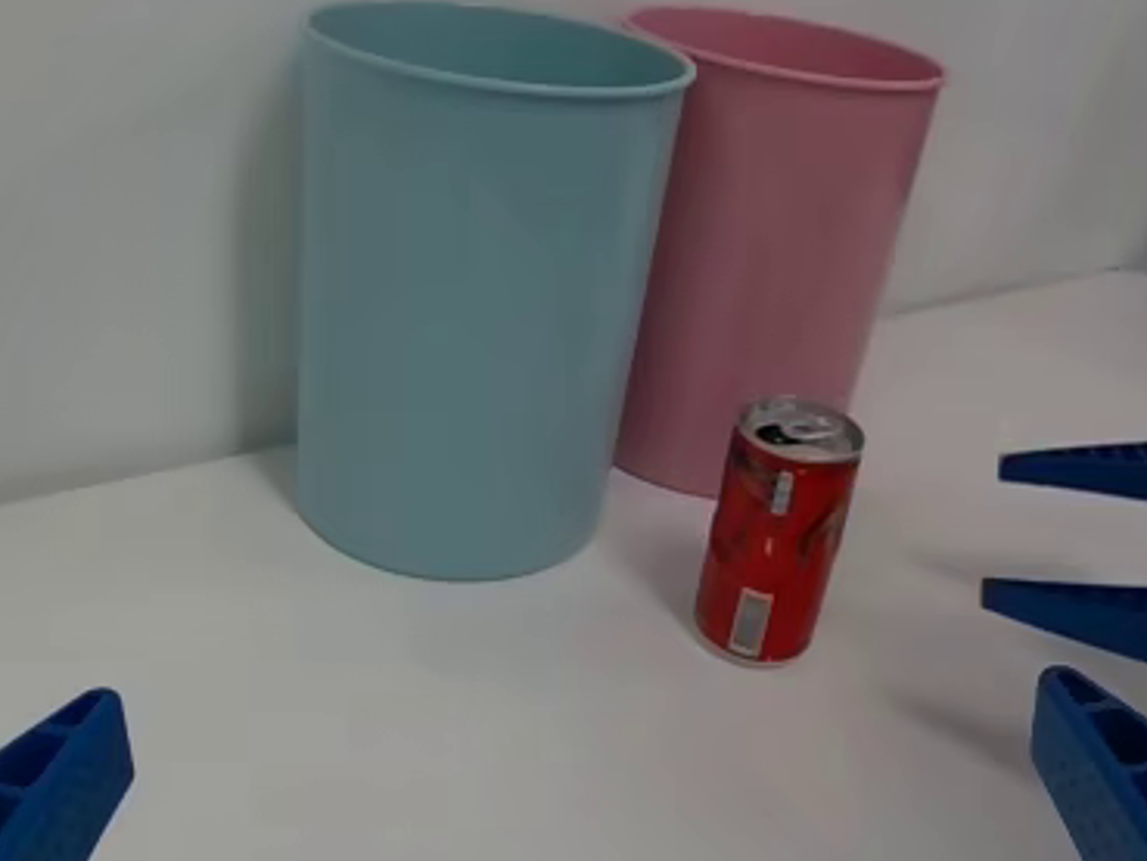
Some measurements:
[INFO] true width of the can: 5.0cm
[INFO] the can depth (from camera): 47.3cm
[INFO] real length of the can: 10.7cm
